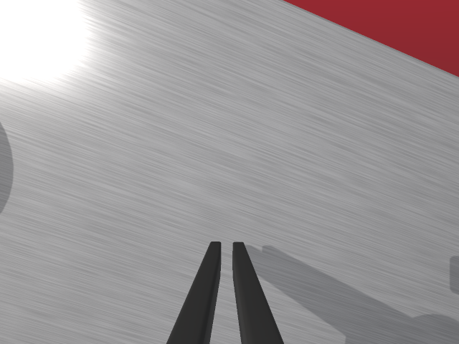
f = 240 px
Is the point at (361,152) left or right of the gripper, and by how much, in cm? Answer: 8.6 cm right
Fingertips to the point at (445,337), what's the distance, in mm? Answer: approx. 181 mm
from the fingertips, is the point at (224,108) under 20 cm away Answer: yep
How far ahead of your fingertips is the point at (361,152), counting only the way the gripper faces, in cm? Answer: approx. 2.3 cm
